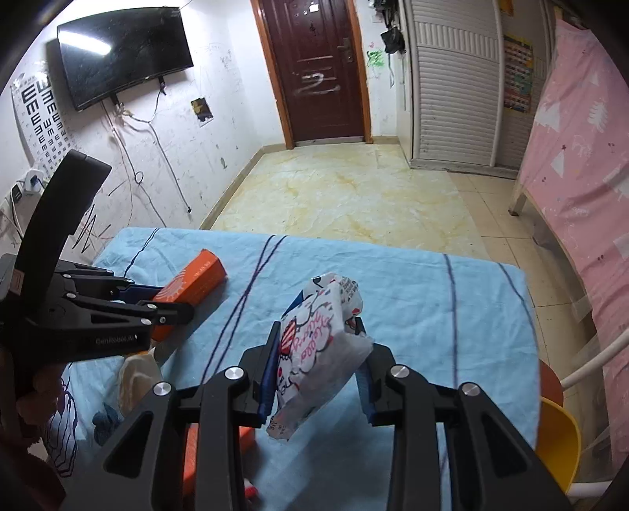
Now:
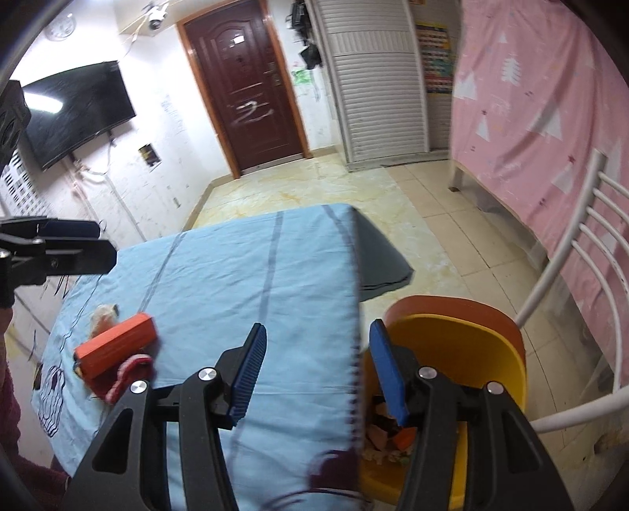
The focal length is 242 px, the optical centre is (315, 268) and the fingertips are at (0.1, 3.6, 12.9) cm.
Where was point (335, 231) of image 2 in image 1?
[525, 319]
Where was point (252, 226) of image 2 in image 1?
[412, 271]
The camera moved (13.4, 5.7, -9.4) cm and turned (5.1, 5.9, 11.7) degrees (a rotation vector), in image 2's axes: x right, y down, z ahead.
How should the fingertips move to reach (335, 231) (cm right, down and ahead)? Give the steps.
Same point in image 1: (525, 319)
Lens distortion: too large to triangulate
Estimated depth ≈ 24.1 cm
Right of the camera = (x - centre x) × depth / focal length = (335 - 315) × 24.1 / 242 = 2.0 cm
Down from the camera = (y - centre y) × depth / focal length = (231 - 268) × 24.1 / 242 = -3.7 cm
Offset = (right, down, depth) - fingertips = (2.0, -3.7, 24.1) - (0.1, 3.6, 12.9) = (1.9, -7.3, 11.2) cm
Would the fingertips close on that exact spot? no
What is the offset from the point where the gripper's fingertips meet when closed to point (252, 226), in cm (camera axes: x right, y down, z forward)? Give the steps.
Same point in image 1: (412, 271)
Lens distortion: small
Corrected for the turn = (412, 271) rotated by (-5.1, -5.9, -11.7) degrees = (385, 275)
Disparity in x = 385 - 252 = 133 px
Pixels from centre = 385 - 315 = 70 px
Depth = (focal length × move right - pixels from centre × move ahead) / disparity = (242 × 13.4 - 70 × (-9.4)) / 133 = (3242.8 - (-658)) / 133 = 3900.8 / 133 = 29.3 cm
Right of the camera ≈ -7.8 cm
Down from the camera ≈ -5.3 cm
Offset = (right, down, depth) - fingertips = (-7.8, -5.3, 29.3) - (0.1, 3.6, 12.9) = (-7.9, -8.9, 16.4) cm
Would the fingertips close on that exact spot? no
